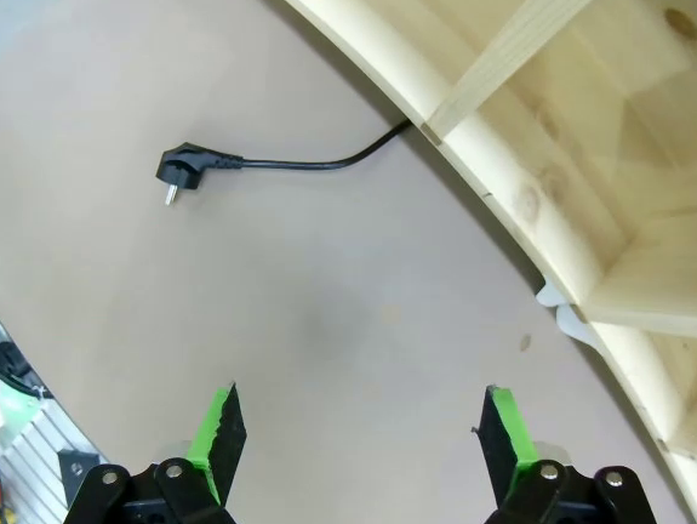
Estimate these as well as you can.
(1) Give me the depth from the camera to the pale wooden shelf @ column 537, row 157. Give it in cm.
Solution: 31.7
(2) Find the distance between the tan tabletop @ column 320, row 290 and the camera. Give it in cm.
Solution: 36.6
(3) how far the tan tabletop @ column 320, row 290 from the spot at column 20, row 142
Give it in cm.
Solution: 33.9
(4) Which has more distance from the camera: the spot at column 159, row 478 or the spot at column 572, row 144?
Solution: spot at column 572, row 144
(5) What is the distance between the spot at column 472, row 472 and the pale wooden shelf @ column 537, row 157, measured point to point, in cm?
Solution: 28.8
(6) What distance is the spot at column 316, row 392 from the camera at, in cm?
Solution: 36.1
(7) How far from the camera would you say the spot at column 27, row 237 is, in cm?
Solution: 33.8
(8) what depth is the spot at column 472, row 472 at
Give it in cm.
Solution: 37.2
